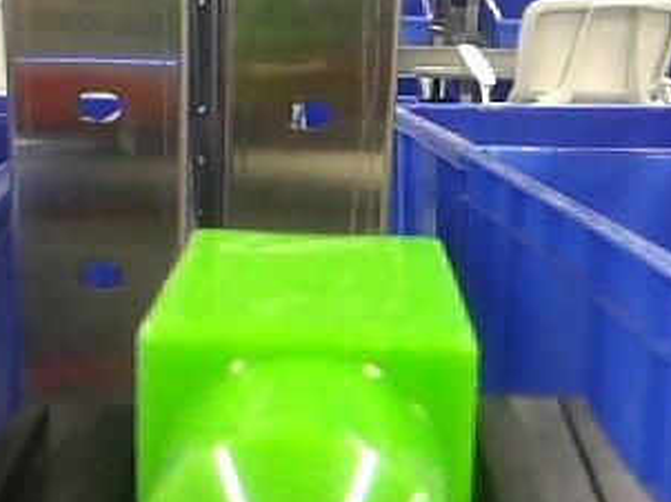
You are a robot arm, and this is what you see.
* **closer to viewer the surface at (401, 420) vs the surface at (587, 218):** the surface at (401, 420)
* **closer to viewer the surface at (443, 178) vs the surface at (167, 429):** the surface at (167, 429)
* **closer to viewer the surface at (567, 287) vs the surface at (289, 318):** the surface at (289, 318)
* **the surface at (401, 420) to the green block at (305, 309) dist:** 16 mm
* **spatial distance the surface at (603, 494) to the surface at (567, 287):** 340 mm
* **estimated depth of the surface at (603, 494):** 101 mm
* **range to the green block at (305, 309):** 108 mm
